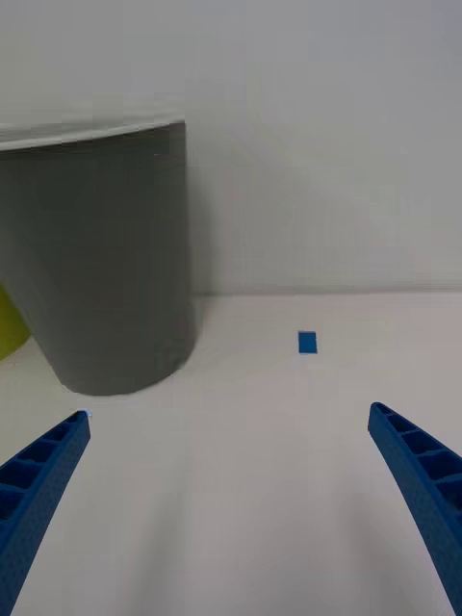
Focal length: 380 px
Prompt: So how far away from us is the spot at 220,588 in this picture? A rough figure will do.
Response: Approximately 8 in

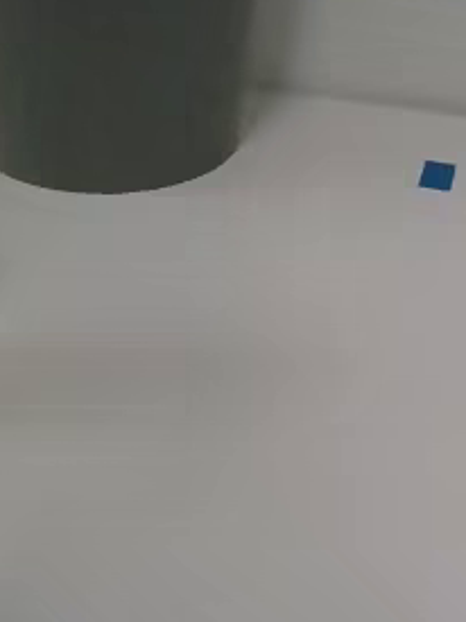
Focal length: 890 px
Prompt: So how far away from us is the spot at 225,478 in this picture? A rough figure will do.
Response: Approximately 12 in

